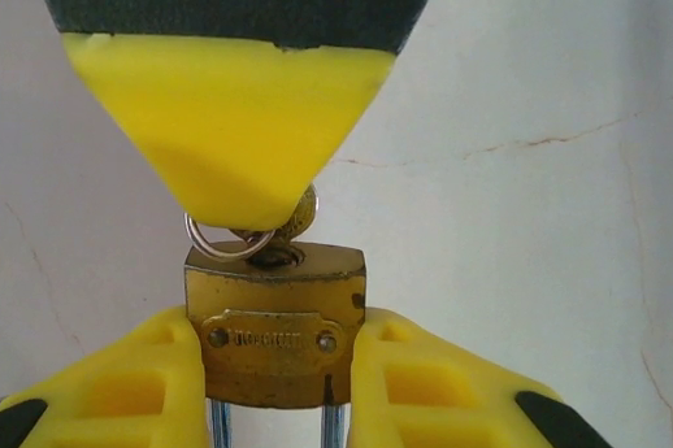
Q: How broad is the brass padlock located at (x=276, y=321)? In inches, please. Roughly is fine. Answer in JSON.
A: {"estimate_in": 1}
